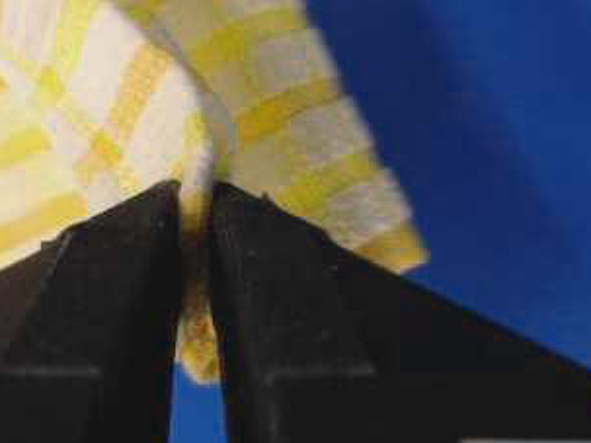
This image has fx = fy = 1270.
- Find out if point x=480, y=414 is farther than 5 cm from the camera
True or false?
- true
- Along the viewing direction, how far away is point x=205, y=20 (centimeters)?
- 21.3 cm
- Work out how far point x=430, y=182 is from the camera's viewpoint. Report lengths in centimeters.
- 22.5 cm
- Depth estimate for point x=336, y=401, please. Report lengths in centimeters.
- 8.5 cm
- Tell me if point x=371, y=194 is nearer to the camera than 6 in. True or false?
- false
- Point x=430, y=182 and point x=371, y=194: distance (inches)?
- 0.6 in
